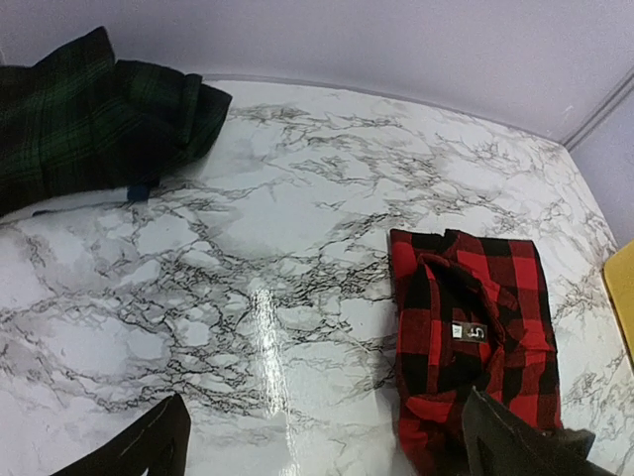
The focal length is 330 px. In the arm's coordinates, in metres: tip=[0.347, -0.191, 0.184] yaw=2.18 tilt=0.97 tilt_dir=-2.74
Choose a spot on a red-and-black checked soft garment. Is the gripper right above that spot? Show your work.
Red-and-black checked soft garment: at (515, 288)
Spot straight below the gripper: (265, 416)
Gap right in the image ≈ 0.269 m
Gap up in the image ≈ 0.122 m
Image right, in the arm's axes = (cos(yaw), sin(yaw)) = (cos(2.18), sin(2.18)) = (-0.572, 0.820)
Image up, in the arm's axes = (-sin(yaw), cos(yaw)) = (-0.820, -0.572)
Move = gap right * image right + gap up * image up = 0.269 * (-0.572, 0.820) + 0.122 * (-0.820, -0.572) = (-0.254, 0.151) m
Goal = tip + move = (0.347, -0.191) + (-0.254, 0.151) = (0.093, -0.040) m
Distance to move = sqrt((-0.254)^2 + 0.151^2) = 0.295 m
Lined up (within 0.02 m)? 0.295 >= 0.02, so no
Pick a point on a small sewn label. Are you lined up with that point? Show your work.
Small sewn label: at (466, 332)
Spot straight below the gripper: (265, 416)
Gap right in the image ≈ 0.179 m
Gap up in the image ≈ 0.070 m
Image right, in the arm's axes = (cos(yaw), sin(yaw)) = (cos(2.18), sin(2.18)) = (-0.572, 0.820)
Image up, in the arm's axes = (-sin(yaw), cos(yaw)) = (-0.820, -0.572)
Move = gap right * image right + gap up * image up = 0.179 * (-0.572, 0.820) + 0.070 * (-0.820, -0.572) = (-0.160, 0.107) m
Goal = tip + move = (0.347, -0.191) + (-0.160, 0.107) = (0.187, -0.084) m
Distance to move = sqrt((-0.160)^2 + 0.107^2) = 0.192 m
Lined up (within 0.02 m)? 0.192 >= 0.02, so no
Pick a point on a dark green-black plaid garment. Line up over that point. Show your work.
Dark green-black plaid garment: at (90, 119)
Spot straight below the gripper: (265, 416)
Gap right in the image ≈ -0.186 m
Gap up in the image ≈ 0.213 m
Image right, in the arm's axes = (cos(yaw), sin(yaw)) = (cos(2.18), sin(2.18)) = (-0.572, 0.820)
Image up, in the arm's axes = (-sin(yaw), cos(yaw)) = (-0.820, -0.572)
Move = gap right * image right + gap up * image up = -0.186 * (-0.572, 0.820) + 0.213 * (-0.820, -0.572) = (-0.068, -0.274) m
Goal = tip + move = (0.347, -0.191) + (-0.068, -0.274) = (0.279, -0.465) m
Distance to move = sqrt((-0.068)^2 + (-0.274)^2) = 0.282 m
Lined up already (within 0.02 m)? 0.282 >= 0.02, so no
